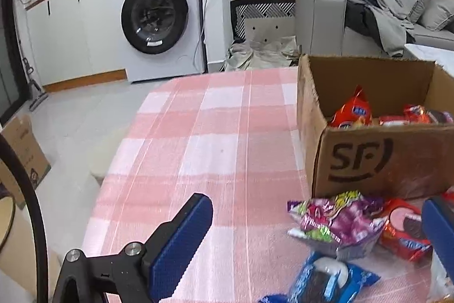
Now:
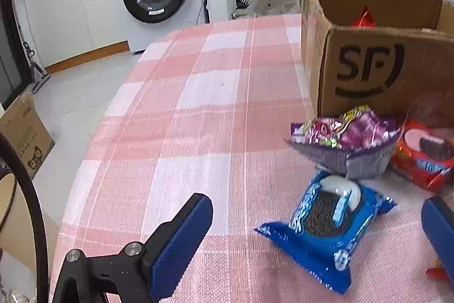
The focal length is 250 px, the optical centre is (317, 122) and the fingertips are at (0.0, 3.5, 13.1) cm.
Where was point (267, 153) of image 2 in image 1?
[266, 228]
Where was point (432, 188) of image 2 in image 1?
[413, 260]
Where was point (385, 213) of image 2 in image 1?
[370, 286]
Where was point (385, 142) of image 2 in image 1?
[371, 234]
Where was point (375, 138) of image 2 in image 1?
[361, 229]
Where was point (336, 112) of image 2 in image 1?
[328, 193]
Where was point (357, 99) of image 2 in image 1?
[348, 183]
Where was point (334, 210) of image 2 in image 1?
[325, 288]
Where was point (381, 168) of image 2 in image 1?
[367, 251]
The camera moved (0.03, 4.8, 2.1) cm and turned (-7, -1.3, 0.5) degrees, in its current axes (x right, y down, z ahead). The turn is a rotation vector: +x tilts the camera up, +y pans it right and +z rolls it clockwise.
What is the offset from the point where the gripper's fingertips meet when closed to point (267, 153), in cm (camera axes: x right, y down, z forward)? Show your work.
Match in image 1: (266, 228)
Lens distortion: too large to triangulate
Estimated depth ≈ 21.9 cm
Right of the camera = (x − centre x) × depth / focal length = (267 − 317) × 21.9 / 250 = -4.4 cm
Down from the camera = (y − centre y) × depth / focal length = (153 − 122) × 21.9 / 250 = 2.7 cm
Offset = (right, down, depth) − fingertips = (-4.4, 2.7, 21.9) − (0.0, 3.5, 13.1) = (-4.4, -0.8, 8.8) cm
Would the fingertips close on that exact spot? no
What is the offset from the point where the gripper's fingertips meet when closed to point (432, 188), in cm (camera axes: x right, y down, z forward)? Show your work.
Match in image 1: (413, 260)
Lens distortion: too large to triangulate
Estimated depth ≈ 18.2 cm
Right of the camera ≈ 9.3 cm
Down from the camera ≈ 5.3 cm
Offset = (right, down, depth) − fingertips = (9.3, 5.3, 18.2) − (0.0, 3.5, 13.1) = (9.3, 1.8, 5.1) cm
Would the fingertips close on that exact spot? no
